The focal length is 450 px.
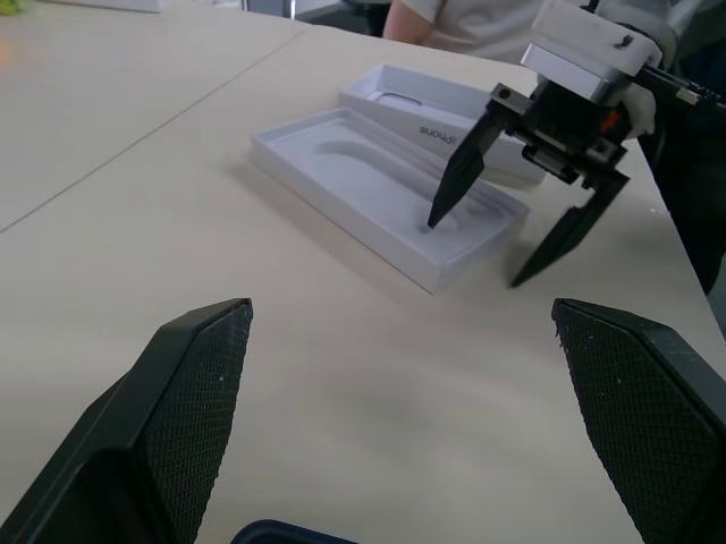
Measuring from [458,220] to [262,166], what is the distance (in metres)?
0.135

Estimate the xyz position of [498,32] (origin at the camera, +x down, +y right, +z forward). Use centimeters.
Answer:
(-46.6, 25.5, 84.5)

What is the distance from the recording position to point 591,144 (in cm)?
22.2

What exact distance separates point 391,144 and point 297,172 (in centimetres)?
9.8

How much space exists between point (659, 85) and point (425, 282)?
133 millimetres

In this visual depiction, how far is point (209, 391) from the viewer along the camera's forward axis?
0.077 m

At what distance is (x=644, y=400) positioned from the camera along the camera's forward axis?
71mm

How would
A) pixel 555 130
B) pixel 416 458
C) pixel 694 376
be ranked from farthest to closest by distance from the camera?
pixel 555 130
pixel 416 458
pixel 694 376

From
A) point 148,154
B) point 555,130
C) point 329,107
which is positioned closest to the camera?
point 555,130

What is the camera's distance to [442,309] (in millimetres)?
225

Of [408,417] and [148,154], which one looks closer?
[408,417]

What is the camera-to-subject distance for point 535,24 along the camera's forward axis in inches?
7.32

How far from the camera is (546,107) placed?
22.4 centimetres

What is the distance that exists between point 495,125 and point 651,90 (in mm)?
81

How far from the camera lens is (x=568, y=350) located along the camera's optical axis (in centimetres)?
9.6

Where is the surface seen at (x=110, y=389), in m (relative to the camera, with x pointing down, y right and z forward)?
(0.016, -0.037, 0.064)

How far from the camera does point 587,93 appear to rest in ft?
0.608

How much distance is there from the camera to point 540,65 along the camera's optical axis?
19.1 centimetres

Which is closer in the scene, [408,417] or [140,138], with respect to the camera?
[408,417]

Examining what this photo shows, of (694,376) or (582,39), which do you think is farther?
(582,39)

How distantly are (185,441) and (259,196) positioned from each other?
0.224 metres

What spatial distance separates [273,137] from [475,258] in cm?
17.3

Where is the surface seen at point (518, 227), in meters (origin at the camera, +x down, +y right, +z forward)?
(-0.031, 0.100, 0.290)
